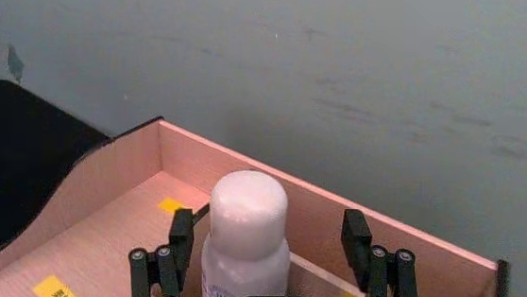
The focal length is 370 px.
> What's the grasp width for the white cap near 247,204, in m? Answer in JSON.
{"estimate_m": 0.033}
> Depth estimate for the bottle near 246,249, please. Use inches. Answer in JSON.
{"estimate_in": 6.4}
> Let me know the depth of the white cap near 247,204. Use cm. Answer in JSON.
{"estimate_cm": 16.1}
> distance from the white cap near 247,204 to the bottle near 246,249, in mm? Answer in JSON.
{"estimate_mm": 20}
